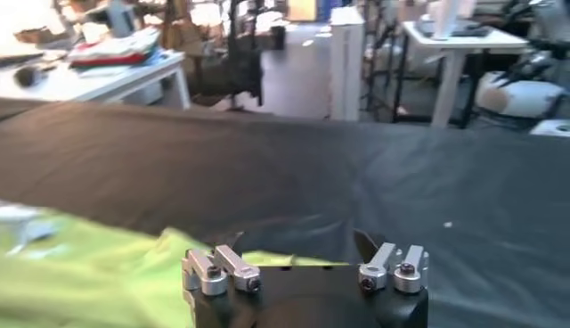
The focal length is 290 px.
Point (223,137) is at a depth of 0.55 meters.
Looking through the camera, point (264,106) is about 2.80 meters away.
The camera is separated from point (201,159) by 0.49 meters.
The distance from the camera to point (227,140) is 0.54 meters.
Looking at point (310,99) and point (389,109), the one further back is point (310,99).
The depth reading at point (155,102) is 2.81 meters.
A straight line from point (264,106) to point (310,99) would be 0.47 meters long.
